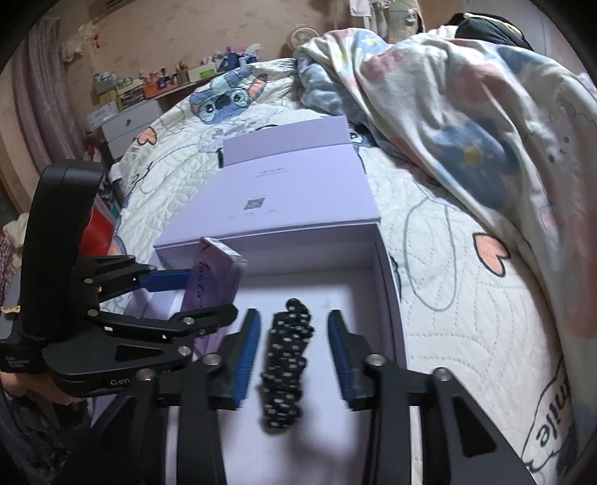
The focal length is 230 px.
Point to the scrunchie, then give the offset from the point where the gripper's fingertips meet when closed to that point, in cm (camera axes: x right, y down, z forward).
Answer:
[285, 365], offset (-0.7, 3.7, 1.1)

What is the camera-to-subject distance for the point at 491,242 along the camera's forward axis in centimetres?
18.7

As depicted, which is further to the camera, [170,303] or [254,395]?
[170,303]

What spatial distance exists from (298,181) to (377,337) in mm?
174

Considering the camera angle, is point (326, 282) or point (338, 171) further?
point (338, 171)

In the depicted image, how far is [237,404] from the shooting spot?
63mm

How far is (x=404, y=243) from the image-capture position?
209 millimetres

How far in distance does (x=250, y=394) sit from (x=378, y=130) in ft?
1.426

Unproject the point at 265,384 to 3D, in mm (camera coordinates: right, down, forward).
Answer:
(-19, 88, 138)

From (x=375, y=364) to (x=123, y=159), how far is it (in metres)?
0.659

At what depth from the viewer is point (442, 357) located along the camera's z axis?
0.444ft

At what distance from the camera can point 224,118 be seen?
54.7 cm

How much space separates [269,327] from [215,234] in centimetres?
9.4

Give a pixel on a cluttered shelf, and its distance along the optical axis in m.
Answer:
[127, 123], 0.906 m

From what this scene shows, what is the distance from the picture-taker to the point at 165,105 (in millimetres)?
1014

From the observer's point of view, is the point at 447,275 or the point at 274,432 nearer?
the point at 274,432

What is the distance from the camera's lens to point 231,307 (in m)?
0.160

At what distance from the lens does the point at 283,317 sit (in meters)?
0.165

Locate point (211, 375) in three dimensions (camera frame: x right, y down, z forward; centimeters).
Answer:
(-2.9, 4.1, 6.8)
